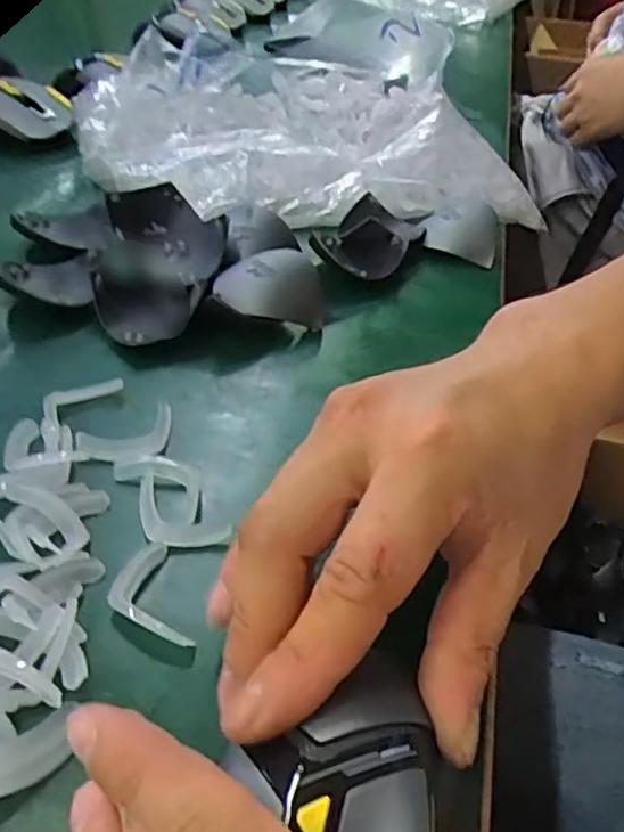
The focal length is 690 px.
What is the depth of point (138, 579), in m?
0.24
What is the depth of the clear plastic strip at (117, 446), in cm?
30.4
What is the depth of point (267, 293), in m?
0.37
